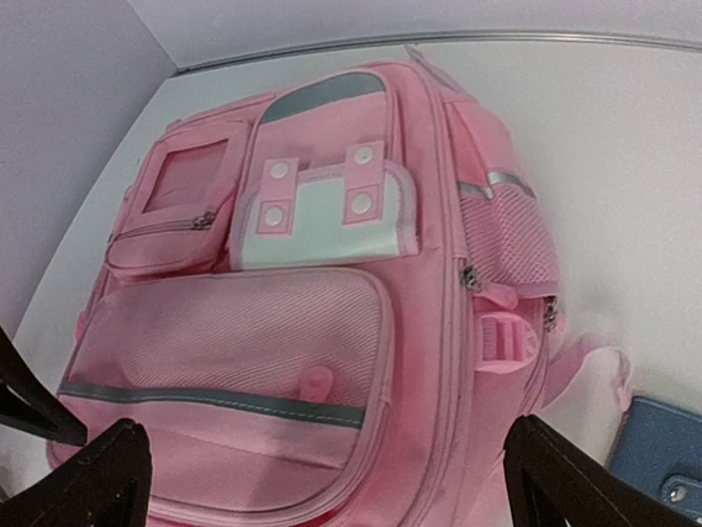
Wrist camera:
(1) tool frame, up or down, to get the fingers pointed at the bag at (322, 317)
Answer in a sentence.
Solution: In the tool frame, pointing straight at the bag at (322, 317) requires the gripper to move down.
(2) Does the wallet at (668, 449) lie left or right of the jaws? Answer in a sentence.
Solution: Aligning the TCP with the wallet at (668, 449) requires a shift to the right.
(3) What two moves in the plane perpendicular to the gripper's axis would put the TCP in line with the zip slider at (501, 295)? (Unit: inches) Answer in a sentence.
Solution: Aligning the claw with the zip slider at (501, 295) in the end effector's frame takes 3.7 inches right and 1.8 inches down.
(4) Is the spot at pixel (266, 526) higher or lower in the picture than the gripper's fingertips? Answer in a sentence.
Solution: In the picture, the spot at pixel (266, 526) appears lower than the gripper's fingertips.
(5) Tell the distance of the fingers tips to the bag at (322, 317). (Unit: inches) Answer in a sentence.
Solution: The gap from the gripper tips to the bag at (322, 317) is around 4.7 inches.
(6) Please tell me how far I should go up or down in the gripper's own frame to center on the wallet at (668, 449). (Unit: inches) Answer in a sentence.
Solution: Seen from the wrist camera, the wallet at (668, 449) sits off the gripper axis vertically, at 4.4 inches down.
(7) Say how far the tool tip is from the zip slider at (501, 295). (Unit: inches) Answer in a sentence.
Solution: From the fingertips, the distance to the zip slider at (501, 295) comes to 6.5 inches.
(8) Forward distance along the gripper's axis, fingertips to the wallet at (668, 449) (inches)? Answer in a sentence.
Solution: Projected onto the approach axis, the distance from the fingertips to the wallet at (668, 449) comes to 1.6 inches.
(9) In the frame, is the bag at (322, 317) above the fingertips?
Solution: Yes.
